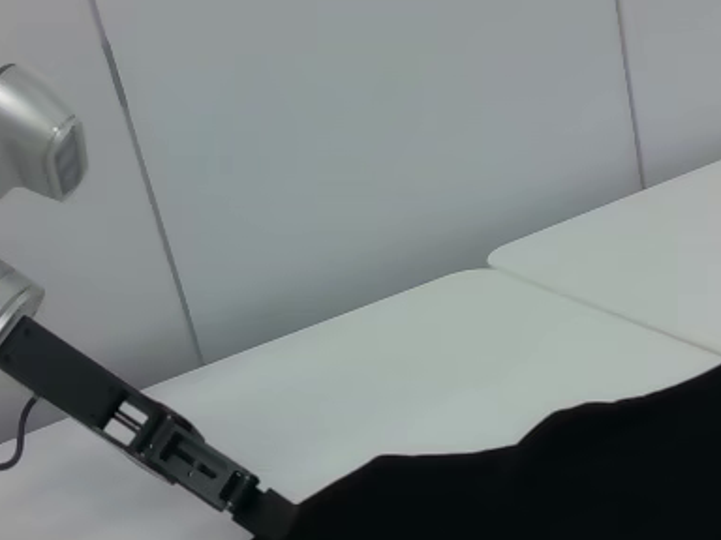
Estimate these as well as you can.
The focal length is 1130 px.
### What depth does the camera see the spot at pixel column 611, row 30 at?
88.6 centimeters

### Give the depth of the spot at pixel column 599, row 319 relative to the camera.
69.2 centimeters

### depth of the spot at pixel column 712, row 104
93.7 centimeters

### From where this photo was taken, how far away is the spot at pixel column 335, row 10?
80.5 centimeters

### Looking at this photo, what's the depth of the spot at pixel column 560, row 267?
79.2 centimeters

